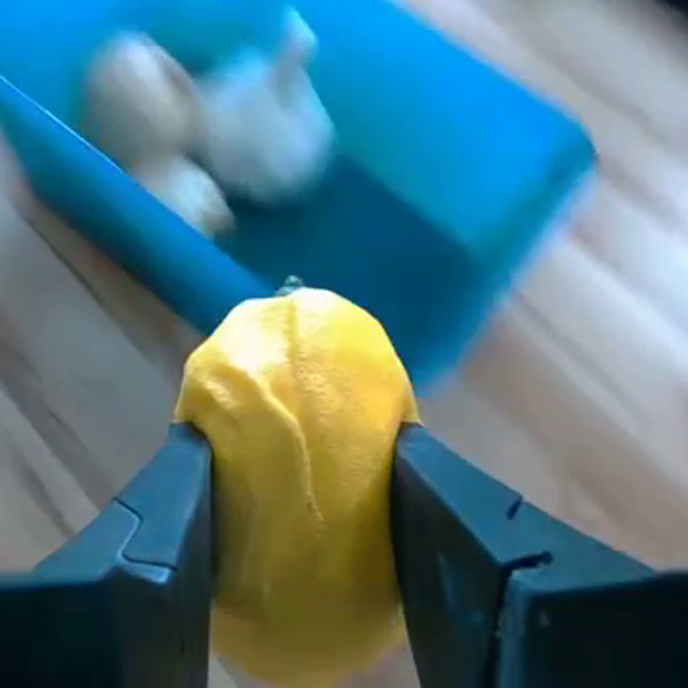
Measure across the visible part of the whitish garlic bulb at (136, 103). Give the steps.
Actual size ≈ 4.1 cm
Opposite edges: (93, 60), (182, 149)
Size in the image = √((182 − 93)² + (149 − 60)²) = 126 px
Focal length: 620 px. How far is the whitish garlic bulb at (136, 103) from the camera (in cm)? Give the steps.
Distance = focal length × actual size ÷ size in the image = 620 × 4.1 ÷ 126 = 20.2 cm
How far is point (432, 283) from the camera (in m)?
0.25
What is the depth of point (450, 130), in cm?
23.5
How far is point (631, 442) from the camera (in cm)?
23.1
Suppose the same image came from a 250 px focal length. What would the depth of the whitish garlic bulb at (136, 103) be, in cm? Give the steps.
Distance = focal length × actual size ÷ size in the image = 250 × 4.1 ÷ 126 = 8.1 cm
